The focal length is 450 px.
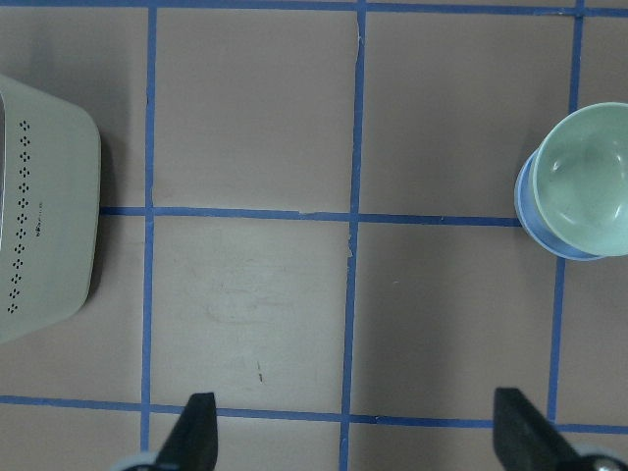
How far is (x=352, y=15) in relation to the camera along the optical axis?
0.515 m

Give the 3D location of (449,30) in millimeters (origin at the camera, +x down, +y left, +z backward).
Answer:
(-233, -150, -513)

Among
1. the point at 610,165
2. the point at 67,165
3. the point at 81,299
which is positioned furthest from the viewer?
the point at 81,299

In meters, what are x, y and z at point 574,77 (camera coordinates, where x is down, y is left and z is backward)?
(-0.181, -0.291, -0.512)

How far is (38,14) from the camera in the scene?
527mm

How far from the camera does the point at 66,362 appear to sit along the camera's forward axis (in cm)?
54.8

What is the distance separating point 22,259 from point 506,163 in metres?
0.503

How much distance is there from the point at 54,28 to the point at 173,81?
15.3 cm

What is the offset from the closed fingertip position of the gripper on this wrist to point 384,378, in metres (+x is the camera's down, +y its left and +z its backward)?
(0.109, -0.067, -0.377)

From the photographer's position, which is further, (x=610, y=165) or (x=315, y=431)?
(x=315, y=431)

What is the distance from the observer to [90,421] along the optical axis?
0.551m

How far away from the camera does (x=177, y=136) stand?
0.529 metres

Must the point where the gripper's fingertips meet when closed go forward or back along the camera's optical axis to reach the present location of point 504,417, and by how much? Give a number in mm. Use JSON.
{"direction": "back", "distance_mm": 24}

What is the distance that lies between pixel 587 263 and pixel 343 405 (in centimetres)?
32.7

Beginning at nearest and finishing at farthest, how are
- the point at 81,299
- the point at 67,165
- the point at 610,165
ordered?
the point at 67,165 → the point at 610,165 → the point at 81,299

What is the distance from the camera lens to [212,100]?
0.525 metres

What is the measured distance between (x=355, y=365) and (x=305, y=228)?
0.172m

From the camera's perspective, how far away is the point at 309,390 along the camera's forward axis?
0.540 meters

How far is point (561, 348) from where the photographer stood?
52.9cm

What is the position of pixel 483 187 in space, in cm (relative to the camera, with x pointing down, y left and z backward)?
(-5.7, -19.1, -52.2)

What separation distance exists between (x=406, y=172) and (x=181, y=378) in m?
0.361

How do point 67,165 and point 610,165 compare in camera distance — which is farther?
point 610,165

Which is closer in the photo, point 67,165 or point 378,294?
point 67,165

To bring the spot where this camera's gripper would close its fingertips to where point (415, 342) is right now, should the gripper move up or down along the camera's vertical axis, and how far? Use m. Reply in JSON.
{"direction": "down", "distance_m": 0.066}

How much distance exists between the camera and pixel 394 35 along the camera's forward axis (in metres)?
0.515

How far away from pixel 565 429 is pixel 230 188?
1.590ft

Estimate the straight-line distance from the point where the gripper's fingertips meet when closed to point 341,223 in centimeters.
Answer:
37.6
